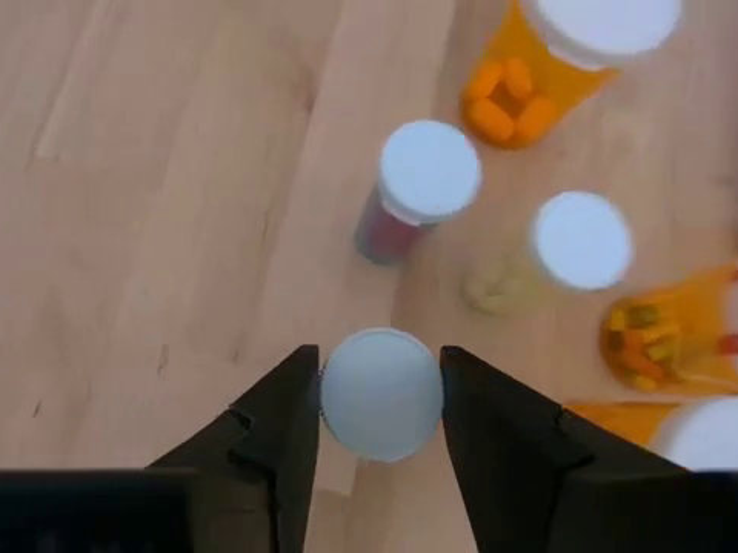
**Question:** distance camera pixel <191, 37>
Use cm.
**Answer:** 18.8

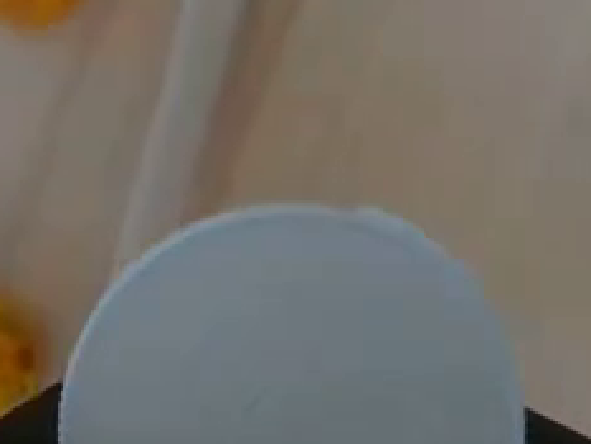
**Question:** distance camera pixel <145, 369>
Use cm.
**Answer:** 8.0

